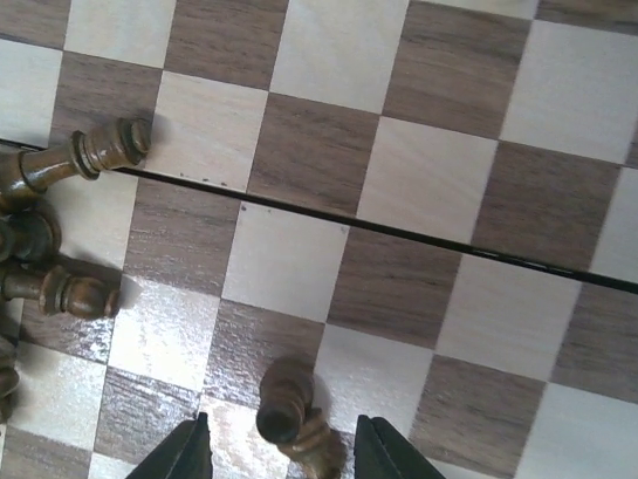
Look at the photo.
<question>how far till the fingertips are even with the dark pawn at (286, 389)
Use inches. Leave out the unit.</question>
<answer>0.8</answer>
